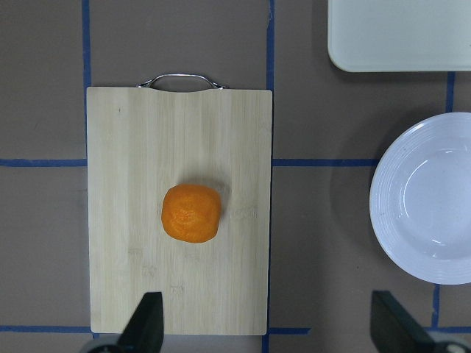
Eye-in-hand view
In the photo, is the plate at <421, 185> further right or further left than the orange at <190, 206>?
right
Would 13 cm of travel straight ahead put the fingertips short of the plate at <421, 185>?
yep
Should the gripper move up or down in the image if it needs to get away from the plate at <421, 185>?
down
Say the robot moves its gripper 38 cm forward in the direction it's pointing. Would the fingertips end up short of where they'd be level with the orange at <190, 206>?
nope
